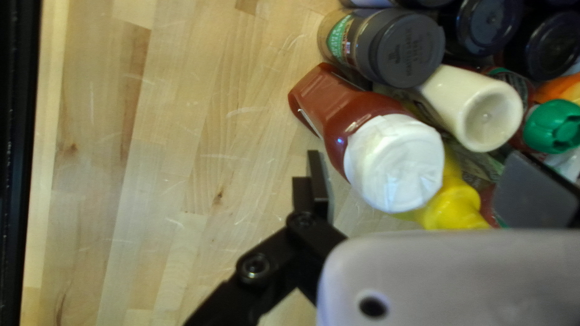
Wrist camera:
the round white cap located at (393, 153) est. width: 2.1 in
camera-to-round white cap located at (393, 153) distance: 6.3 in
